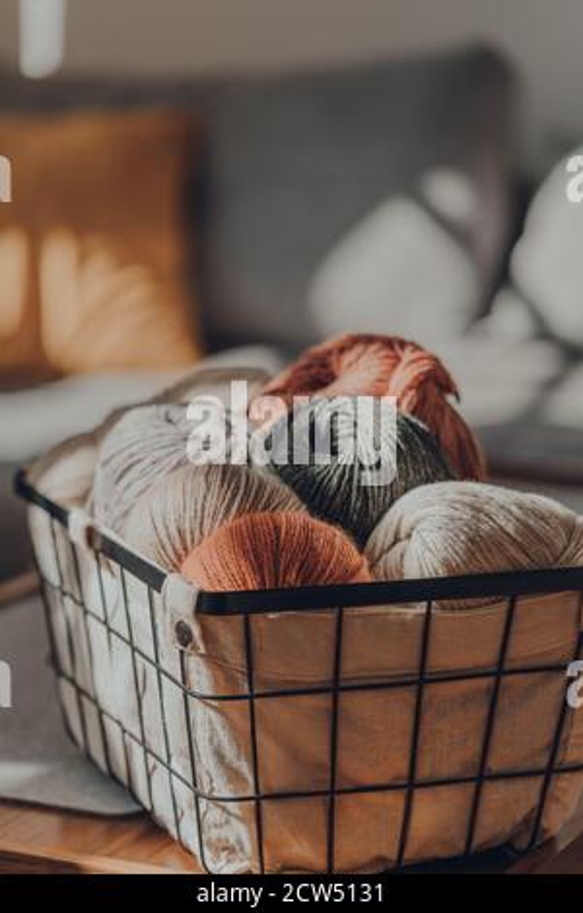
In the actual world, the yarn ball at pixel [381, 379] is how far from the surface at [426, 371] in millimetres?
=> ~27 mm
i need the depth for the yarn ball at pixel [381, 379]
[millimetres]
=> ~1014 mm
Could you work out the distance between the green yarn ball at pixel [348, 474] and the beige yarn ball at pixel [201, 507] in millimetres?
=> ~76 mm
